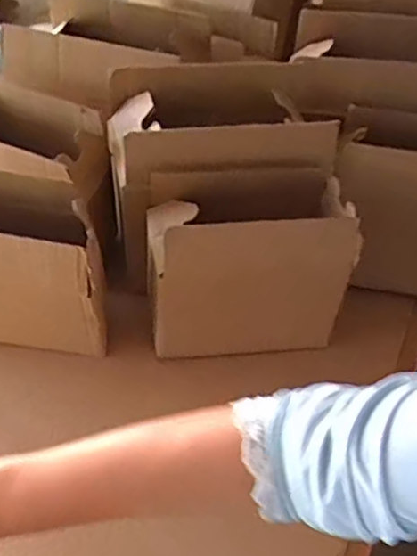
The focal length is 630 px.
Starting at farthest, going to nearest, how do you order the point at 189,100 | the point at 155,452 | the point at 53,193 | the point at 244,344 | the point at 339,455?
the point at 189,100
the point at 244,344
the point at 53,193
the point at 155,452
the point at 339,455

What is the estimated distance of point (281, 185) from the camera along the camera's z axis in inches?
26.25

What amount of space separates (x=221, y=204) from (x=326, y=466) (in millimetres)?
391

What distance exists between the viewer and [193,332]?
0.681 metres

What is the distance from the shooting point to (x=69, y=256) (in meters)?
0.574

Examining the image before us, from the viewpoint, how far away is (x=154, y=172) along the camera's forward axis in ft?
2.178

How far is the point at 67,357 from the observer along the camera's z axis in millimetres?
701

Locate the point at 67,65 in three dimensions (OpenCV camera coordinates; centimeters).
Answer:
(-17.0, -25.5, 77.2)

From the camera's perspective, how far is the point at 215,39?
0.845 metres

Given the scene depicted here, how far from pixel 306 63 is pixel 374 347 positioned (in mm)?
345

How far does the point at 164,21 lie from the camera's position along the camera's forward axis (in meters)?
0.806

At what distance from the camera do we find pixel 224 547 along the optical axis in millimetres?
553

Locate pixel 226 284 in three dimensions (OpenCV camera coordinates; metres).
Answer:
(0.018, 0.007, 0.628)

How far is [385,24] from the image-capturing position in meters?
0.873

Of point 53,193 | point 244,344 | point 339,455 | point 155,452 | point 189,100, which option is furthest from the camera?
point 189,100

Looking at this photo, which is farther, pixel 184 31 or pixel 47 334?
pixel 184 31

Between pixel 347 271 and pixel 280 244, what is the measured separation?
87 millimetres

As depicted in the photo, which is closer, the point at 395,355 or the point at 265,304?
the point at 265,304

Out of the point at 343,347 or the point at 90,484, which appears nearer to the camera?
the point at 90,484

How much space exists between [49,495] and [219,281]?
29.1 cm

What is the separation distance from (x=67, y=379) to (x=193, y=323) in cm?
16.1

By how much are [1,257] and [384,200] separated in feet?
1.365

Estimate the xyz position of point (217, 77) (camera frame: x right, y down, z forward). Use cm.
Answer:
(1.0, -22.7, 73.1)
